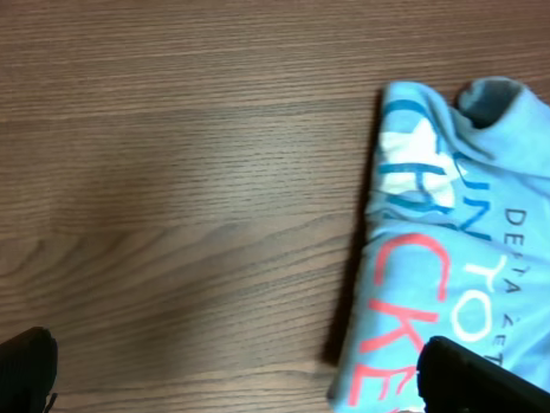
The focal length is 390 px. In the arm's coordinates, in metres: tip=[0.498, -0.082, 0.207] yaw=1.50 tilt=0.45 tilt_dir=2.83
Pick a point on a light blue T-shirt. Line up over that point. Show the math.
Light blue T-shirt: pixel (490, 225)
Where the gripper would land: (208, 252)
Error right in the picture ≈ 0.214 m
Error up in the picture ≈ 0.023 m
Picture right, in the arm's axes = (cos(yaw), sin(yaw)) = (cos(1.50), sin(1.50)) = (0.071, 0.997)
Picture up, in the arm's axes = (-sin(yaw), cos(yaw)) = (-0.997, 0.071)
Move = error right × picture right + error up × picture up = 0.214 × (0.071, 0.997) + 0.023 × (-0.997, 0.071) = (-0.008, 0.215) m
Goal = tip + move = (0.498, -0.082) + (-0.008, 0.215) = (0.490, 0.133) m
Length of the move = √((-0.008)² + 0.215²) = 0.215 m
Lined up already (within 0.02 m)? 0.215 ≥ 0.02, so no
